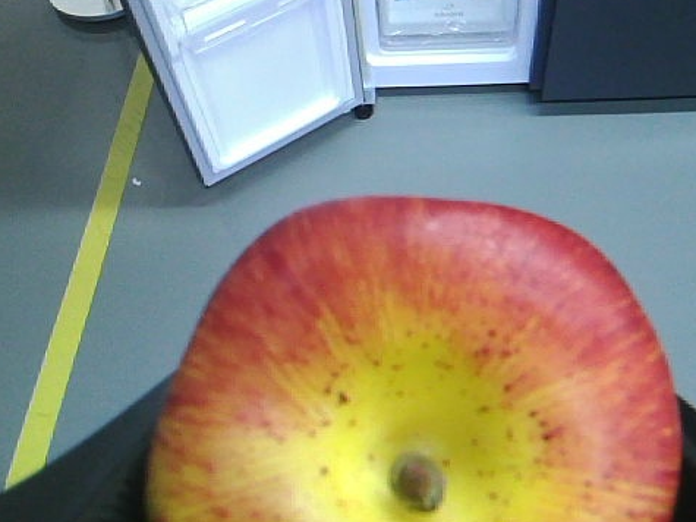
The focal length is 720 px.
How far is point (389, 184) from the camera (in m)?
1.491
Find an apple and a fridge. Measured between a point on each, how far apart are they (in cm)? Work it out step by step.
Apple: pixel (421, 414), depth ~ 8.7 cm
Fridge: pixel (274, 16), depth ~ 123.9 cm
Difference in the image plane ~ 46.7 cm
Depth difference = 123.9 - 8.7 = 115.2 cm
Straight-line distance = sqrt(difference in the image plane**2 + depth difference**2) = sqrt(46.7**2 + 115.2**2) = 124.3 cm
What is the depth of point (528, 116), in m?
1.579
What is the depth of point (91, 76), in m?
1.704
